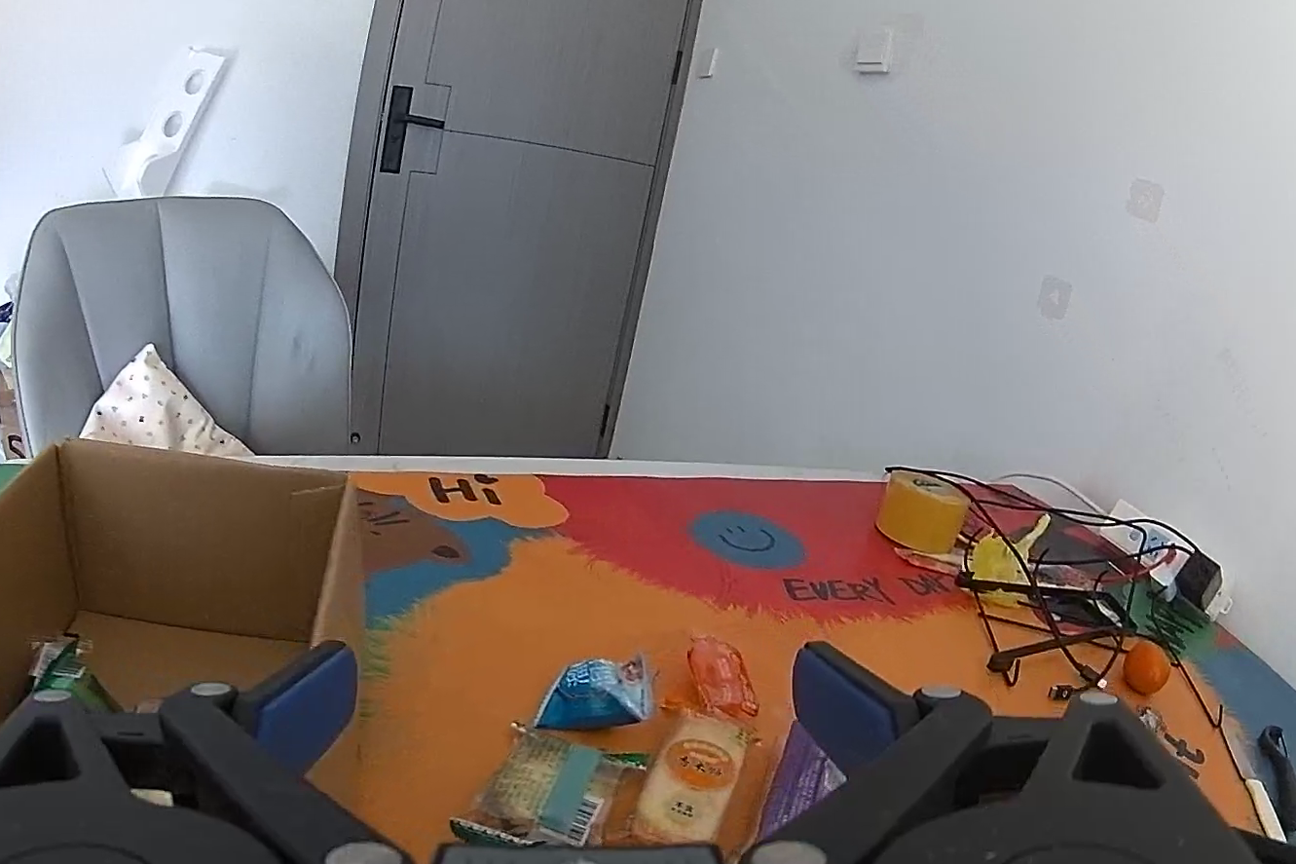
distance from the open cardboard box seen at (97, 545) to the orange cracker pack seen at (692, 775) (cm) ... 28.4
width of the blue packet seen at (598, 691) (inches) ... 1.3
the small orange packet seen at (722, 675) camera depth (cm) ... 33.7
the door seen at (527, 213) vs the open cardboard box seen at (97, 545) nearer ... open cardboard box
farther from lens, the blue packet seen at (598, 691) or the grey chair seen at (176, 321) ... grey chair
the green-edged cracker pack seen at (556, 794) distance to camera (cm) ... 25.5
